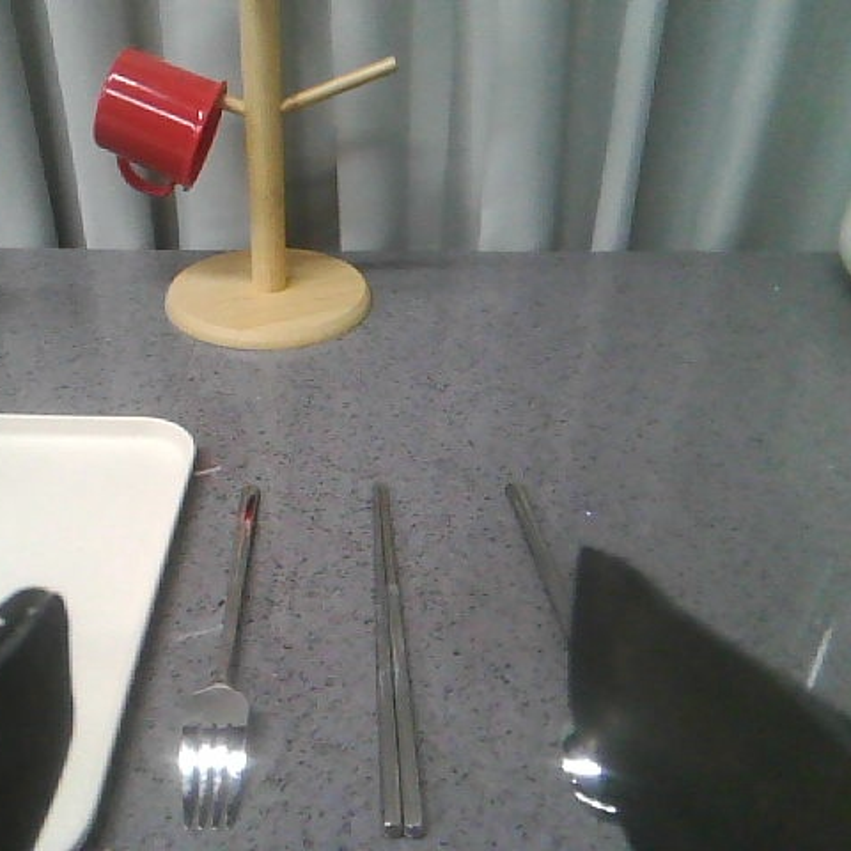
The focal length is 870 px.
[request] Lateral offset direction of the fork handle @ x=249, y=500 relative to the TCP: left or right?
Options: right | left
[reply] left
[request] How far does the TCP still need to travel forward to reach the level of the fork handle @ x=249, y=500?
Options: 645 mm | 301 mm
[reply] 301 mm
